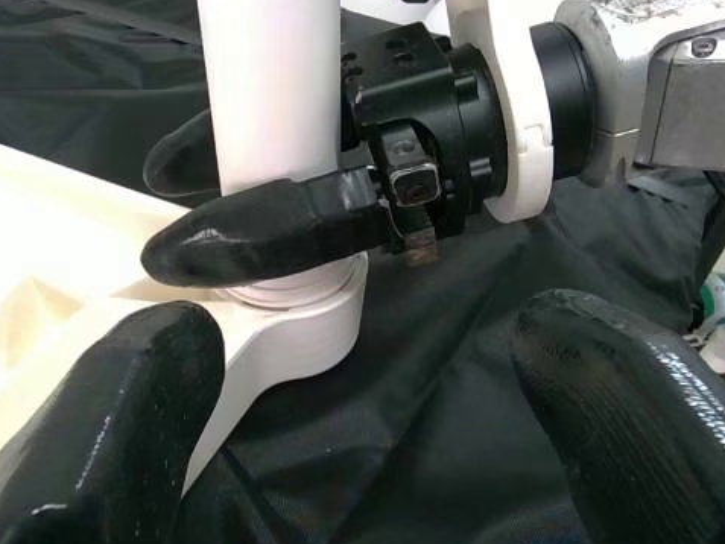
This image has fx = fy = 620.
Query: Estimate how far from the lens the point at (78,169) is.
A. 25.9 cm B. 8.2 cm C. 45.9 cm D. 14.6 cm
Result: A
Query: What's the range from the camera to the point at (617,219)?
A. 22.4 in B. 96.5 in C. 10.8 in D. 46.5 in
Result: C
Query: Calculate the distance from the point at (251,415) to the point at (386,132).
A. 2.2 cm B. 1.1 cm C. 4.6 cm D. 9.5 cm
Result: D
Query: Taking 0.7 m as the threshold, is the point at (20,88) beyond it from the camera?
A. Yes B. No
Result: B
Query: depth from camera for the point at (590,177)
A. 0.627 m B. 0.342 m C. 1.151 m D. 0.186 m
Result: D
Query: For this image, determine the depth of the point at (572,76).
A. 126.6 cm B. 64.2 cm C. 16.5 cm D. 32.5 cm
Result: C
